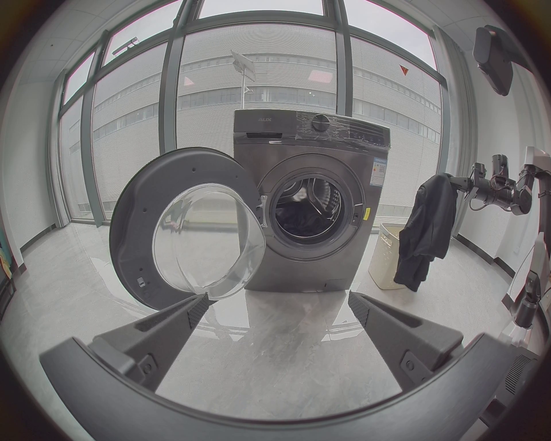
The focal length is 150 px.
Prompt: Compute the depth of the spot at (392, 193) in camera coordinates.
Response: Depth: 1.326m.

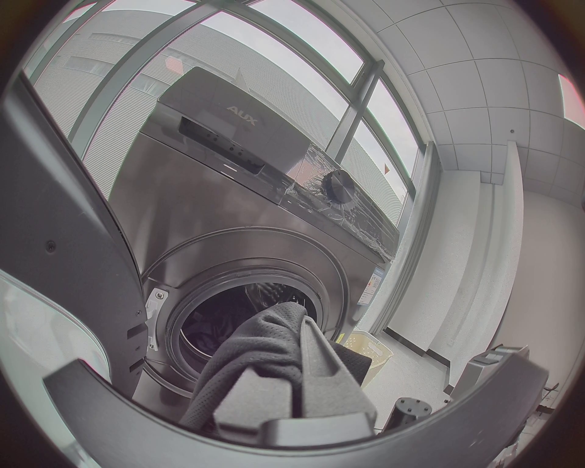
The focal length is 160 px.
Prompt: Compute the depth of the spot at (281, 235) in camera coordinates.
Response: Depth: 0.240m.

